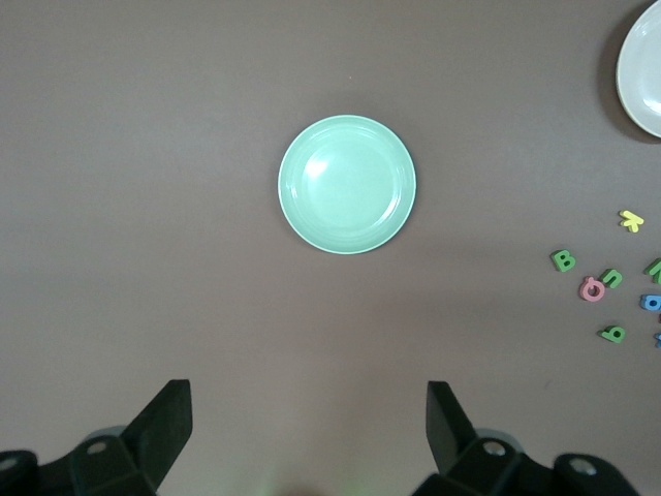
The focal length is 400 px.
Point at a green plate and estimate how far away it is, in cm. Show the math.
Location: (347, 173)
Edges: (278, 184), (415, 184)
Apparent size = 415 - 278 = 137 px
Actual size: about 20.0 cm
Depth = focal length * actual size / apparent size = 400 * 20.0 / 137 = 58.4 cm
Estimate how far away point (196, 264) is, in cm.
63.5
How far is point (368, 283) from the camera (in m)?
0.628
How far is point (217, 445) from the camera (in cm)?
68.3
